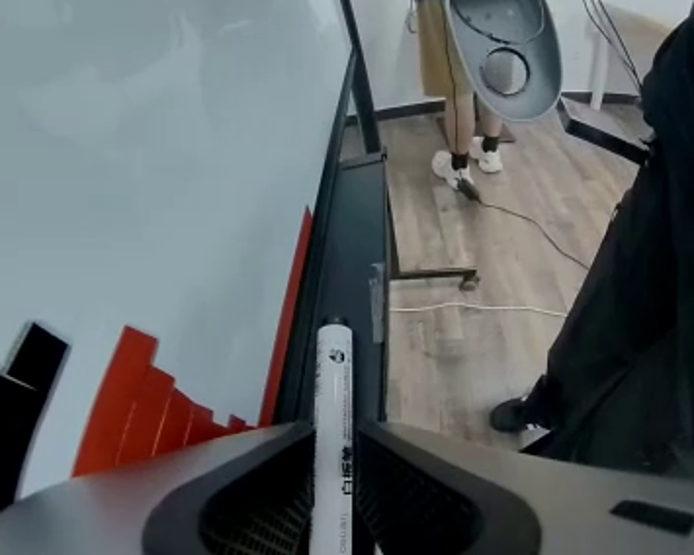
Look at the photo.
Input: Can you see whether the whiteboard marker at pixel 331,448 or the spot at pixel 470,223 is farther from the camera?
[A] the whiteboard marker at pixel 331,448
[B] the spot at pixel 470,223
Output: [B]
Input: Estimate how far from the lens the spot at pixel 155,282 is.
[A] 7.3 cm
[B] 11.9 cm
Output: [A]
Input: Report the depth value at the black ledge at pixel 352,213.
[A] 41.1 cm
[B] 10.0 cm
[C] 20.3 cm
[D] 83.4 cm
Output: [C]
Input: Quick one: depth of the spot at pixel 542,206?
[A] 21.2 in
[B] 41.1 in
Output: [B]
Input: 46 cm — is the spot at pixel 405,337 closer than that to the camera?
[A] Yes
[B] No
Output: [B]
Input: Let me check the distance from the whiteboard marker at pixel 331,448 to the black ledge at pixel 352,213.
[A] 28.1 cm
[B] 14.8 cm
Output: [B]
